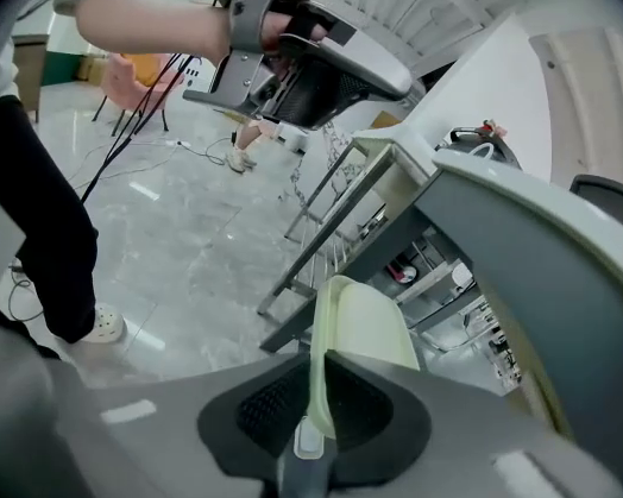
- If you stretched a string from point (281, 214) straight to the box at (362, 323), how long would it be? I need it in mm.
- Roughly 1313 mm.
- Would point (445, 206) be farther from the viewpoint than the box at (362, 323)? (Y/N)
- Y.
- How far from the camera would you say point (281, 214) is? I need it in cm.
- Roughly 137.4 cm.
